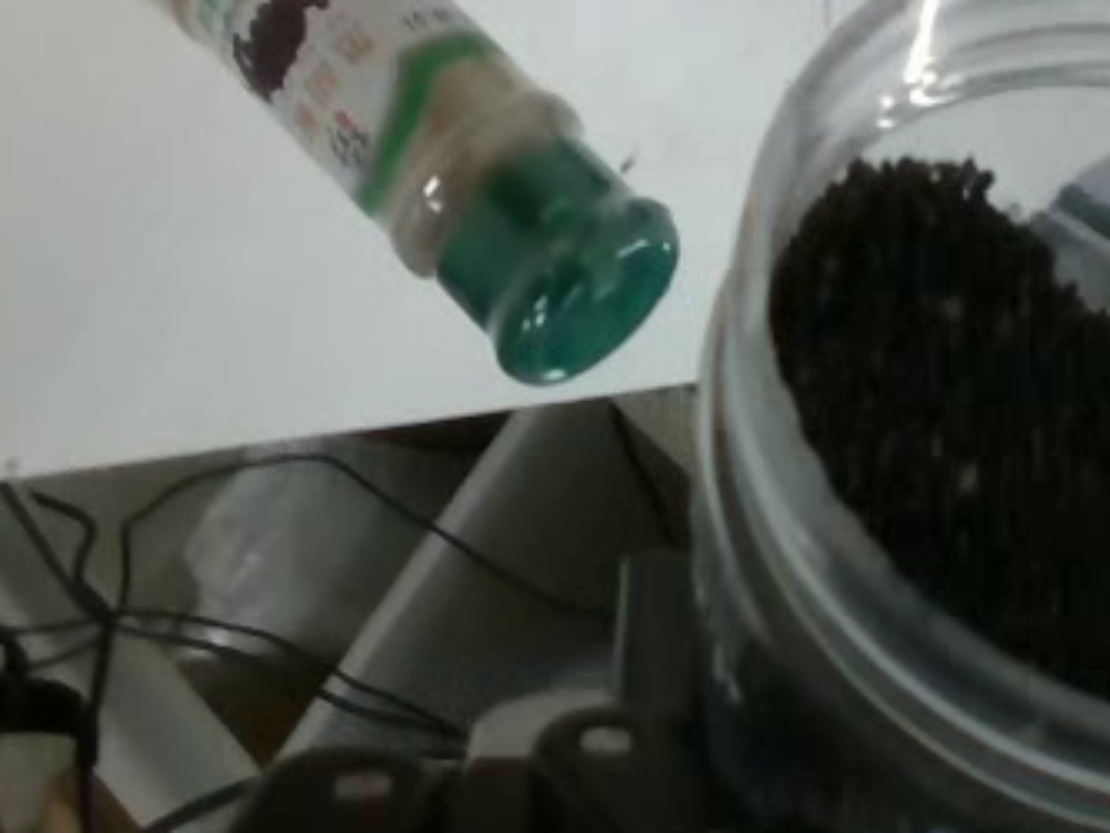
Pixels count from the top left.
> How broad is the green cap @ (561, 261)? A rough figure will do.
approximately 3cm
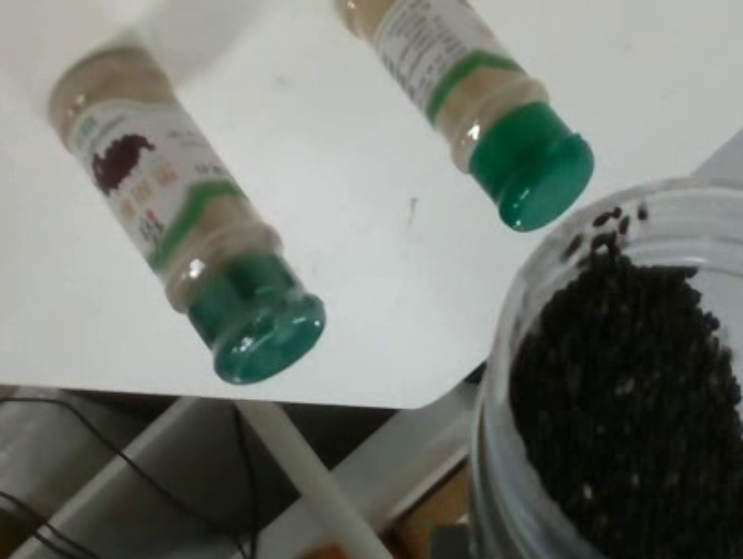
> How broad is the jar @ (174, 197)? A rough figure will do.
approximately 4cm
